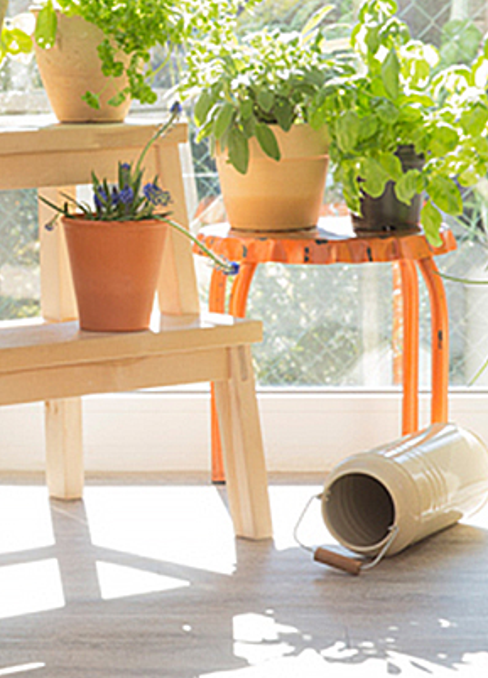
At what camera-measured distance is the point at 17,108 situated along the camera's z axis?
10.3ft

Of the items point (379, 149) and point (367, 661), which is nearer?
point (367, 661)

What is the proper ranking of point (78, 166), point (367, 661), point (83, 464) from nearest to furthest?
1. point (367, 661)
2. point (78, 166)
3. point (83, 464)

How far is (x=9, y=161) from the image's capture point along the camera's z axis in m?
2.48

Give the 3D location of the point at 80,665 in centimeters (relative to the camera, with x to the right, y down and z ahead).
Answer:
(-22, 44, 215)

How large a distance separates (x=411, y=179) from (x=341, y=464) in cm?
51

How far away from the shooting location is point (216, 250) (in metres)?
2.83

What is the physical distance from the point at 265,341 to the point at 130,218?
76cm

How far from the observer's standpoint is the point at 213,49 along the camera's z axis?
8.81ft

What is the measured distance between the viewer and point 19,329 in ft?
8.57

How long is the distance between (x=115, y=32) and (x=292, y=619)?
3.20 ft

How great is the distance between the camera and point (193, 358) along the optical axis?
260 cm

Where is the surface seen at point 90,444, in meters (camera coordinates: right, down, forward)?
(-0.31, 0.21, 3.20)

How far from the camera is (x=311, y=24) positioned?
2.83 meters

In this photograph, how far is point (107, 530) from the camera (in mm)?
2766

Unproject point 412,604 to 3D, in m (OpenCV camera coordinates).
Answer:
(0.25, 0.40, 2.39)

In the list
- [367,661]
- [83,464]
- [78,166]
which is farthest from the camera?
[83,464]

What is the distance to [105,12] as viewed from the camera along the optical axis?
252 cm

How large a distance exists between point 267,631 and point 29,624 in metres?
0.35

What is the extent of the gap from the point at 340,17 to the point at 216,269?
61 cm

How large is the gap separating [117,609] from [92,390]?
0.36 meters

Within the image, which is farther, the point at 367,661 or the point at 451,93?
the point at 451,93

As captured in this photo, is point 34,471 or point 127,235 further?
point 34,471
